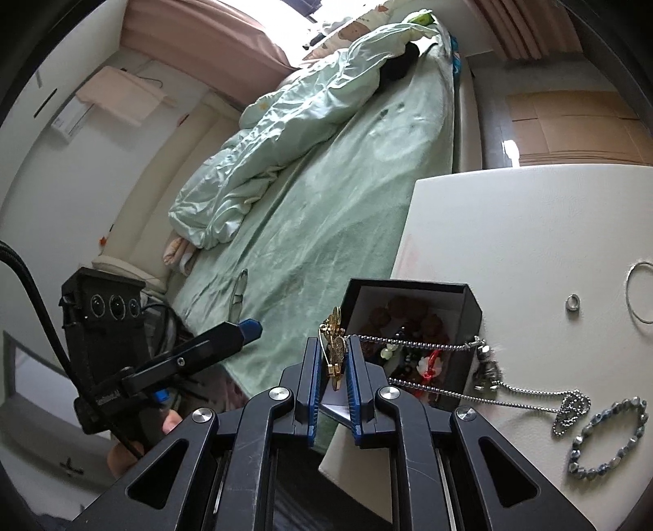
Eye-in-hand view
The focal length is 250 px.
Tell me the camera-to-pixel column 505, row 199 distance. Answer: 19.6cm.
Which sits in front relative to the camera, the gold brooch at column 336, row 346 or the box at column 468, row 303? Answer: The gold brooch.
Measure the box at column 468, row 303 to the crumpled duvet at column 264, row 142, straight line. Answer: 75.7cm.
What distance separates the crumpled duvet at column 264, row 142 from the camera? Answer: 68.1cm.
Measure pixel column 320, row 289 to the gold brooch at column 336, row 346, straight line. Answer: 22.4cm.
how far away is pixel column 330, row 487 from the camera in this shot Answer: 22.9cm.
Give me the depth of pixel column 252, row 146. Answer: 90.8cm.
